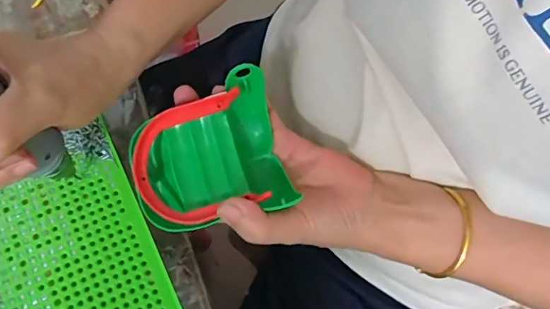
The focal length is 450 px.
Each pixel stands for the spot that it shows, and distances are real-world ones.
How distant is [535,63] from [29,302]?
0.322 meters

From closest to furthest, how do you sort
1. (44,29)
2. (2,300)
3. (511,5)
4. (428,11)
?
(511,5), (428,11), (2,300), (44,29)

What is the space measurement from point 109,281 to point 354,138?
0.205 meters

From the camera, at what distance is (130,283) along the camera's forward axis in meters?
0.304

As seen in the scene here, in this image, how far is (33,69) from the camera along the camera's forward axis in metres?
0.209

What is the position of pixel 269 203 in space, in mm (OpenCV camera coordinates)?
(-4, 30, 273)

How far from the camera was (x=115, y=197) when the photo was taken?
1.057ft

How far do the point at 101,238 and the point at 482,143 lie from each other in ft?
0.810

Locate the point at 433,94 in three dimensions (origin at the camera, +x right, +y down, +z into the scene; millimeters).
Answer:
(81, -31, 248)

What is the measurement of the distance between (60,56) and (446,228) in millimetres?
261

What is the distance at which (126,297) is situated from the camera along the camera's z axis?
30.1 cm

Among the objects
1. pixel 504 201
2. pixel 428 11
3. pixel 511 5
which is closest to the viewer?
pixel 511 5

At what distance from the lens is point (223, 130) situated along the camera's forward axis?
0.987 feet

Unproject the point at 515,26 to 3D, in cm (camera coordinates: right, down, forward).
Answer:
(10.3, -5.5, 21.0)

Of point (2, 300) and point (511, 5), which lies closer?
point (511, 5)

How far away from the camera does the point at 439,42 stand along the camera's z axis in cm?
23.5

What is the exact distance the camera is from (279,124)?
32.7 cm

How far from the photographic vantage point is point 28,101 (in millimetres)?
196

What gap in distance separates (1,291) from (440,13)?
318 millimetres

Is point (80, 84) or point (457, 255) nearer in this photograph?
point (80, 84)

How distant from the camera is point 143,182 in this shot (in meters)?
0.280

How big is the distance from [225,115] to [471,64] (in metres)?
0.146

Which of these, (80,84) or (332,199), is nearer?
(80,84)
